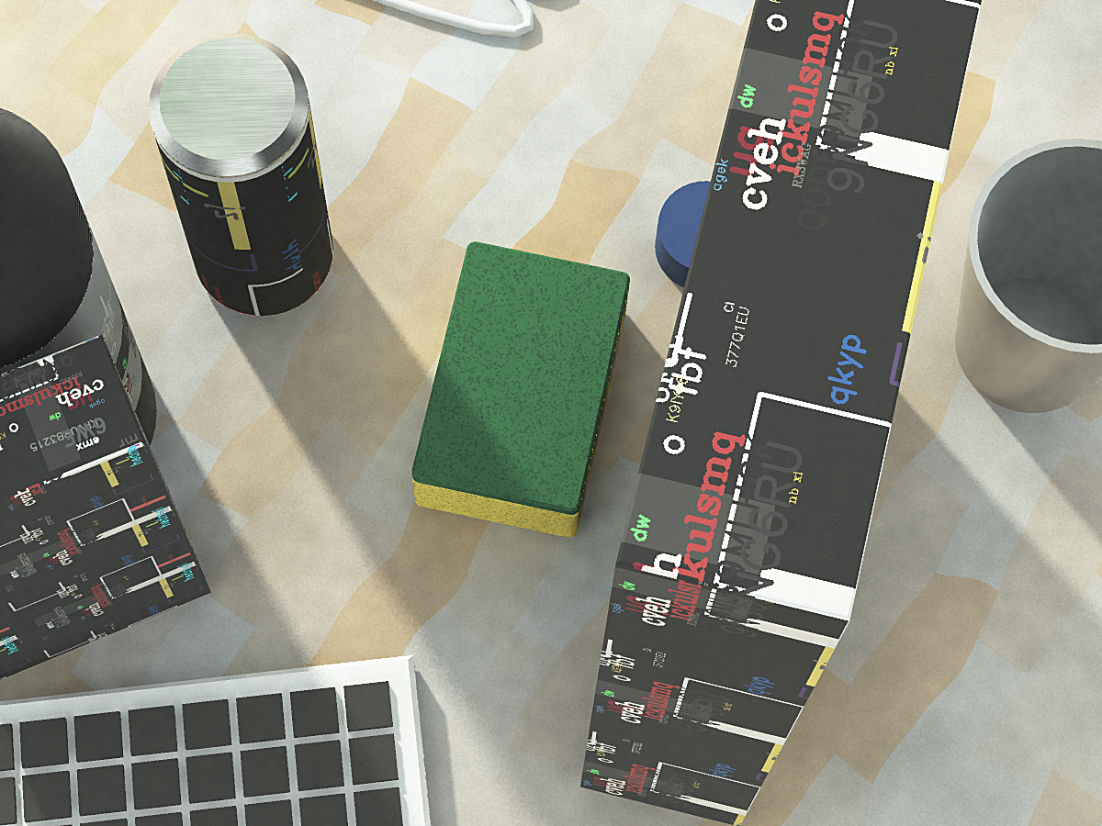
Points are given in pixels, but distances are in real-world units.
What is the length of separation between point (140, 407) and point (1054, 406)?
33.7 centimetres

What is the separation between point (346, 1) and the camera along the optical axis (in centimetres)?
97.3

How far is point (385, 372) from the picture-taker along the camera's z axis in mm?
922

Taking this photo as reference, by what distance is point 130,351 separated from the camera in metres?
0.851

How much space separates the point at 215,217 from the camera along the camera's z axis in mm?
839

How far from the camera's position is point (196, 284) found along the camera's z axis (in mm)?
932

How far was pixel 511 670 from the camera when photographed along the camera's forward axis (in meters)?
0.885

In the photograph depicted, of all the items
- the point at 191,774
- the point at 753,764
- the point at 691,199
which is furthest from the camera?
the point at 691,199

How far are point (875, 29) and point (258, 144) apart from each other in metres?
0.243

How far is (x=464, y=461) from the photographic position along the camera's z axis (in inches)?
34.36

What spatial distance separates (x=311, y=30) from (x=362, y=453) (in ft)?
0.585

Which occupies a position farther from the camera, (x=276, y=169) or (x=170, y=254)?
(x=170, y=254)

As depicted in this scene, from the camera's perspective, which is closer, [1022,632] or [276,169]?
[276,169]

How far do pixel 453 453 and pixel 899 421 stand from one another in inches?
6.79

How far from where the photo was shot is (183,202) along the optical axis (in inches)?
33.22

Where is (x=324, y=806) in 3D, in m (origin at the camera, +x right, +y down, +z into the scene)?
(-0.079, 0.137, 0.850)

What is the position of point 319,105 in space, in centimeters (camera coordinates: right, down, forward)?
(-9.1, -12.1, 95.8)

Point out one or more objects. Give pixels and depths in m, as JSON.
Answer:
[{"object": "can", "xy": [244, 172], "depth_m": 0.805}, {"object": "sponge", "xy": [521, 389], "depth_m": 0.882}]
